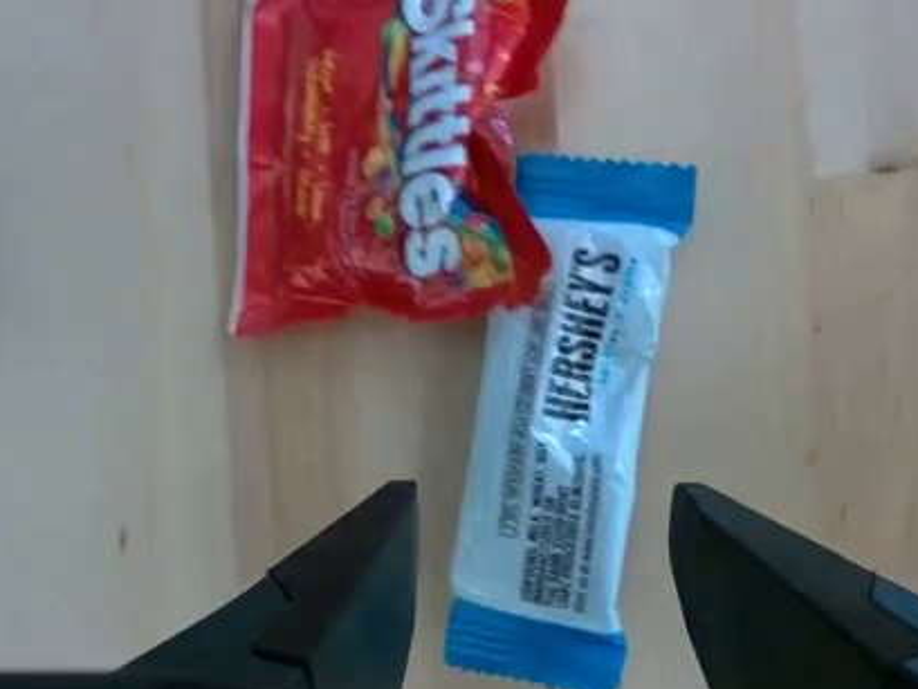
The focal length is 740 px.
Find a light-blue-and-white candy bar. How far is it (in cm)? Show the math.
Location: (564, 438)
Endpoints: (528, 680), (607, 161)
Size in pixels = √((607 − 528)² + (680 − 161)²) = 525 px
Actual size ≈ 9.3 cm
Distance from the camera = focal length × actual size / size in pixels = 740 × 9.3 / 525 = 13.1 cm
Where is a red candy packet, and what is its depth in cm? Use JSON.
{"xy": [380, 164], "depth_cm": 13.4}
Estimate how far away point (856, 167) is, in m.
0.130
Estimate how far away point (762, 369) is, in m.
0.131
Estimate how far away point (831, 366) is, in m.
0.129
